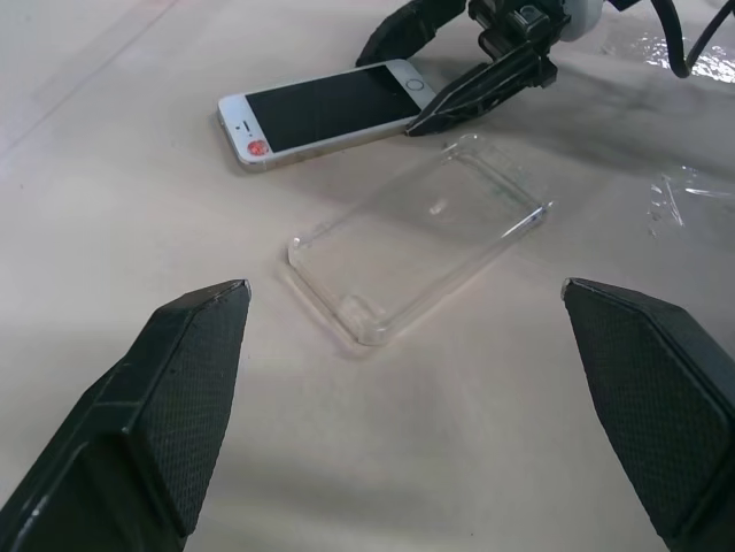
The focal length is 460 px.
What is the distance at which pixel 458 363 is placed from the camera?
16.9 centimetres

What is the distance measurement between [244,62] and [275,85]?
0.123ft

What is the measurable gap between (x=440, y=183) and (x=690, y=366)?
17.2 centimetres

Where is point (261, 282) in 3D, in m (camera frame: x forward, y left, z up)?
(0.185, 0.043, -0.002)

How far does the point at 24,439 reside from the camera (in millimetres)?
142

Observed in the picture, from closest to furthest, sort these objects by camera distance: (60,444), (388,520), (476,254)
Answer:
1. (60,444)
2. (388,520)
3. (476,254)

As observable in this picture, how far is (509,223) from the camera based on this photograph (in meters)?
0.21

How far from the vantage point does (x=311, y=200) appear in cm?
21.3

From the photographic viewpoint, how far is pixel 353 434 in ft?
0.50

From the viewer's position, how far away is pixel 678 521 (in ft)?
0.21

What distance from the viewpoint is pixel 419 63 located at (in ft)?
0.94

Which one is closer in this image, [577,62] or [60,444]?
[60,444]

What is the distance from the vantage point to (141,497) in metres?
0.06

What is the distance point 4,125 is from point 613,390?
0.29m

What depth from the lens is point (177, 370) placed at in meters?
0.07

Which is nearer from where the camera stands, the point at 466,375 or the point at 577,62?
the point at 466,375

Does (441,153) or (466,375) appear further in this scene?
(441,153)

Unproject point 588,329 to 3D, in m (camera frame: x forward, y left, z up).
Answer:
(0.088, -0.043, -0.010)

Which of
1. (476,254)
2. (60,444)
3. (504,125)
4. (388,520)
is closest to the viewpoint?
(60,444)

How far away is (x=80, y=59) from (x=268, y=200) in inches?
6.55

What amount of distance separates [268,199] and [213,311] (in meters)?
0.14

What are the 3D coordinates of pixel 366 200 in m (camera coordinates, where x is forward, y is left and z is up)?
(0.215, 0.000, 0.036)

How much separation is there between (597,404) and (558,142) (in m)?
0.20
